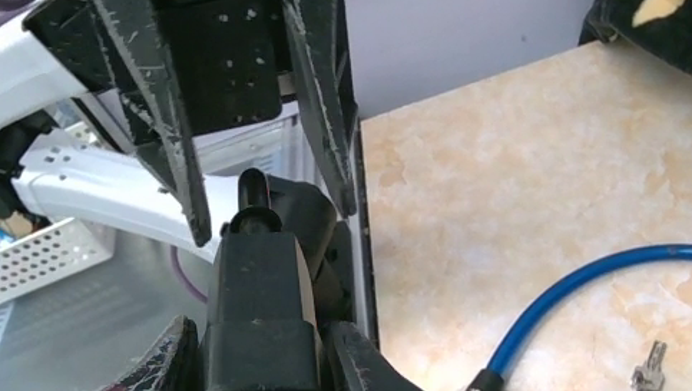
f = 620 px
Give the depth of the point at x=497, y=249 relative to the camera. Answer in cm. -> about 55.4 cm
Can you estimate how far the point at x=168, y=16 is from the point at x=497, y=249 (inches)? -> about 16.0 in
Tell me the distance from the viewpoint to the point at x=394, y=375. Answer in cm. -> about 10.4 cm
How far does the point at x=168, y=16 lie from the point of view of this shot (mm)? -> about 215 mm
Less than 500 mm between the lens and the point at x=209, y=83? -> yes
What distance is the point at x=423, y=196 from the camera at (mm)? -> about 630 mm
